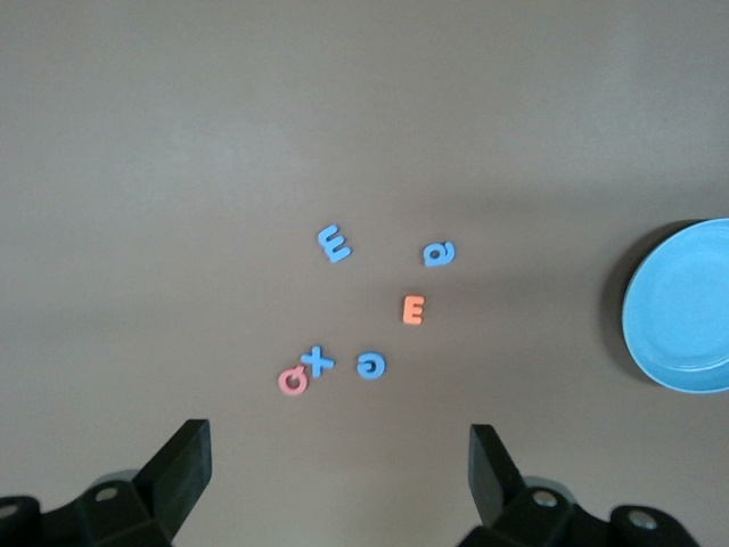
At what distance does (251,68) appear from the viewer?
0.447 m

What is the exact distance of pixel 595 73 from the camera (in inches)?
17.61

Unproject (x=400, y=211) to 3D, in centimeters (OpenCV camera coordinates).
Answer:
(3.5, -7.2, 47.9)

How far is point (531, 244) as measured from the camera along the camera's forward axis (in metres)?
0.486

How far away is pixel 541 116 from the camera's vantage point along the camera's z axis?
457 millimetres

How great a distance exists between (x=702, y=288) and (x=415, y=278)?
32.2cm

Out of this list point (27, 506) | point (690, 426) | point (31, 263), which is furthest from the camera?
point (690, 426)

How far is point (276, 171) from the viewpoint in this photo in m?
0.470

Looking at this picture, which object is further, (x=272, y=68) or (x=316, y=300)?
(x=316, y=300)

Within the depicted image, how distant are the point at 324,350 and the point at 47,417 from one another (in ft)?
1.155

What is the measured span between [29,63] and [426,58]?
40.4cm

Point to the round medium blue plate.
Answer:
(684, 307)

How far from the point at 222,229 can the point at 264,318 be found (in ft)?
0.361

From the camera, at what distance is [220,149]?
465mm

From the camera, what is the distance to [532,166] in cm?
46.8

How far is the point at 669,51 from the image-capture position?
443 mm

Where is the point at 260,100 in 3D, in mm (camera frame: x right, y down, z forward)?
(-111, -183, 454)

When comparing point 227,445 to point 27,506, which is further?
point 227,445
